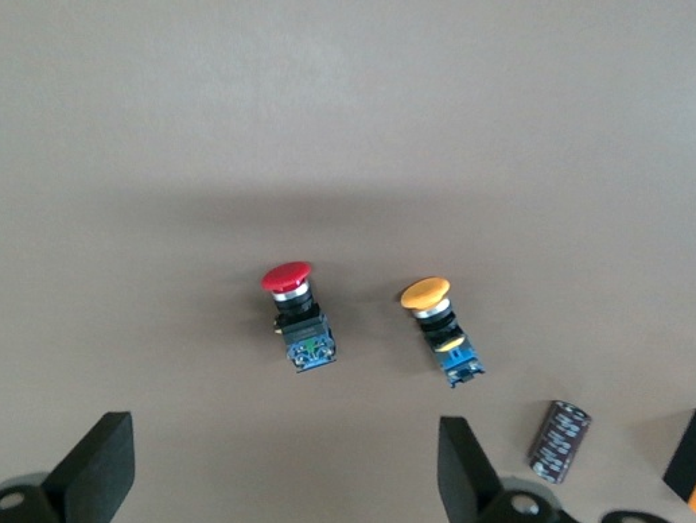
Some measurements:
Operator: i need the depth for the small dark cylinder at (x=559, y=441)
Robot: I'd say 43.9 centimetres.
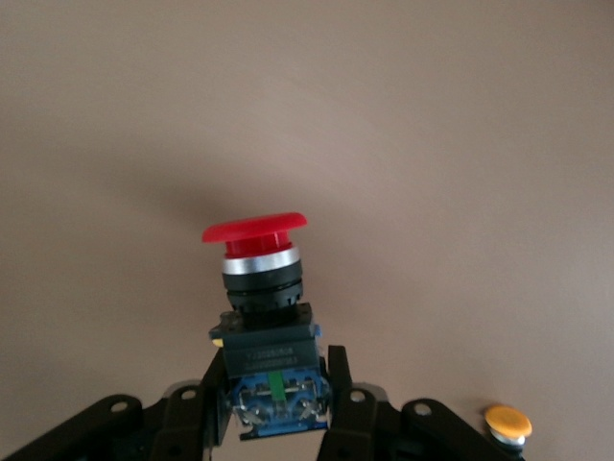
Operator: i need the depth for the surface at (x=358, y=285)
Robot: I'd say 33.3 centimetres.
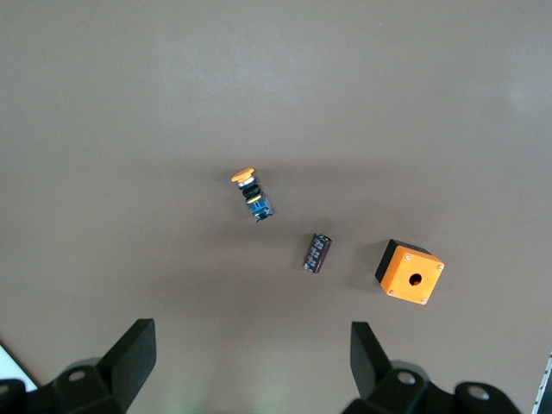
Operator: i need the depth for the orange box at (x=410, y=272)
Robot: I'd say 52.8 centimetres.
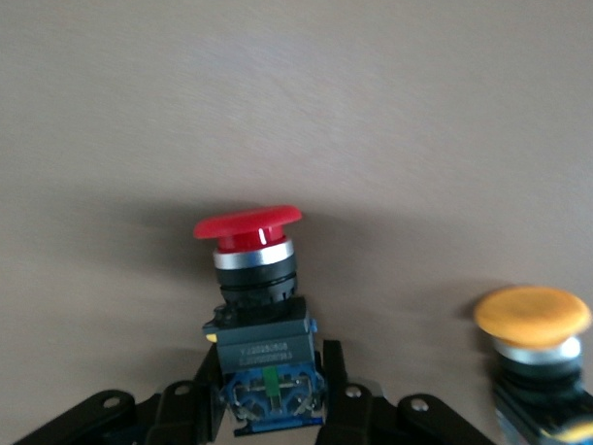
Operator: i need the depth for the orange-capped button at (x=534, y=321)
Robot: I'd say 13.6 centimetres.
